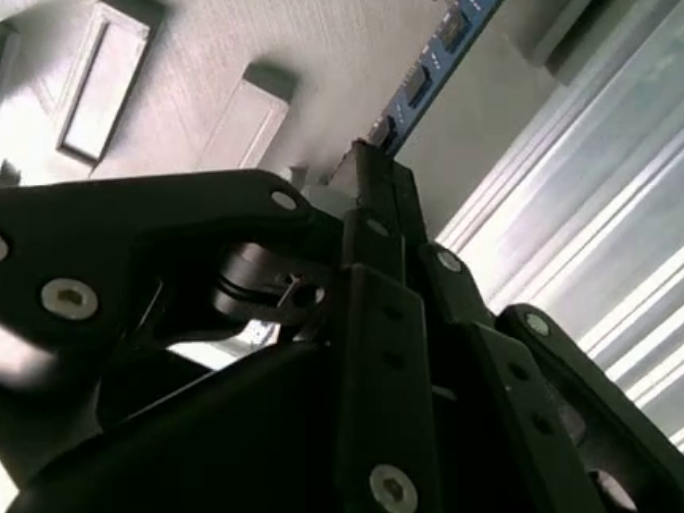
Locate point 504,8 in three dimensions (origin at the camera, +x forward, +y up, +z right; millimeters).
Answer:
(188, 75, 49)

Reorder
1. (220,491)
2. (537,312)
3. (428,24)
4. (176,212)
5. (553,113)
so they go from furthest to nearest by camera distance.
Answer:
(553,113)
(428,24)
(537,312)
(176,212)
(220,491)

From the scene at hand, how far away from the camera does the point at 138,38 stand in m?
0.18

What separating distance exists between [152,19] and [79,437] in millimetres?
149

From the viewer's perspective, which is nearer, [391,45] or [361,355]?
[361,355]

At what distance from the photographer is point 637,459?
4.05 inches

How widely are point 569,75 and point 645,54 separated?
0.146ft

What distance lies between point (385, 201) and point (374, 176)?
0.036ft

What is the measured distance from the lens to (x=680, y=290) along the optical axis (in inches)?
10.02

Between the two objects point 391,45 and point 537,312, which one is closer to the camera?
point 537,312

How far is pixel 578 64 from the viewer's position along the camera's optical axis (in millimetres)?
174

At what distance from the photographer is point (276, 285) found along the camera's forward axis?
0.12m

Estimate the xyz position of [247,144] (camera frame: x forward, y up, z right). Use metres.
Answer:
(0.204, 0.037, -0.031)

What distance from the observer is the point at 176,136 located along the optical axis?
0.699 feet

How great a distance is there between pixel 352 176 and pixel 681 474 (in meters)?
0.09

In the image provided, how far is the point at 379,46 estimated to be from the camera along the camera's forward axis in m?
0.20

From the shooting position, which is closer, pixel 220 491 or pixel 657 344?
pixel 220 491

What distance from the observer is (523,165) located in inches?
8.80

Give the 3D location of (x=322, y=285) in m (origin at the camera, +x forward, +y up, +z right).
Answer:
(0.118, -0.005, -0.004)

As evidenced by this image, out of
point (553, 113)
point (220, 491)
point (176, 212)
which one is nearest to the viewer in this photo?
point (220, 491)

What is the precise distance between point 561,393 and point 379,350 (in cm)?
4.6

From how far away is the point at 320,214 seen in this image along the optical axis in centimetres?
12.9

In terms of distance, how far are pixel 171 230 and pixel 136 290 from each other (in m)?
0.01
